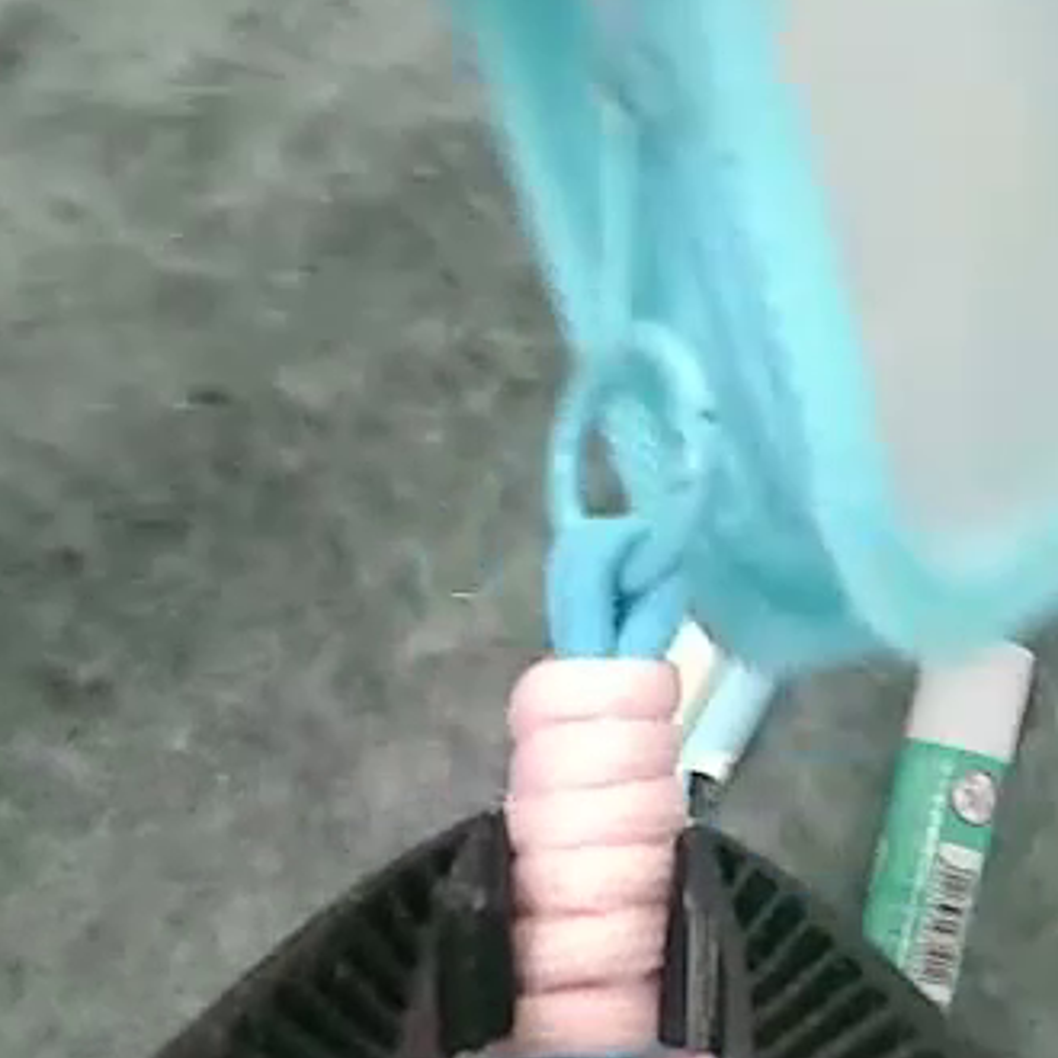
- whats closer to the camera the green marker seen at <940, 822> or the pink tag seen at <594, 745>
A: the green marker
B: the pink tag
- B: the pink tag
